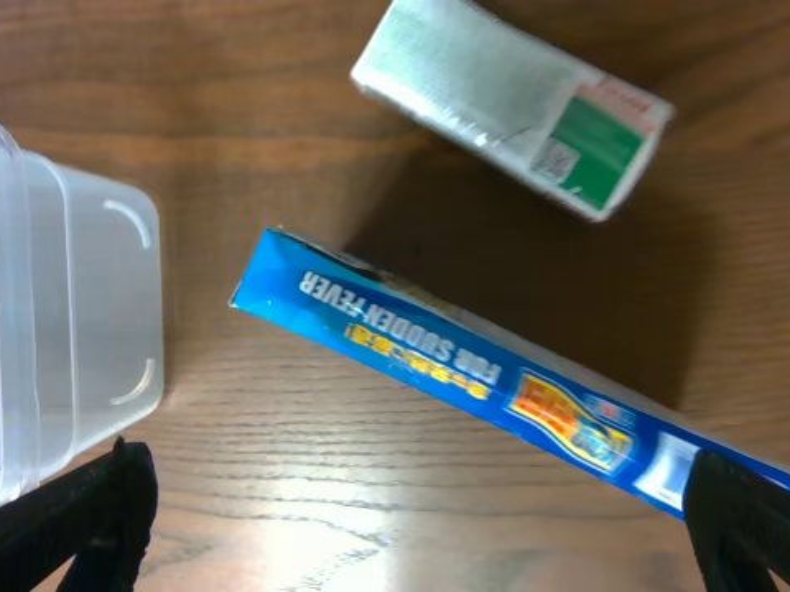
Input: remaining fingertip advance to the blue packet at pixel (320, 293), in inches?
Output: 2.3 in.
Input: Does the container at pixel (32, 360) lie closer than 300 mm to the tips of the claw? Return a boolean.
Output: True
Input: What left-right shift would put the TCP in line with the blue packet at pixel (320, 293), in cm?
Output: Left by 2.7 cm.
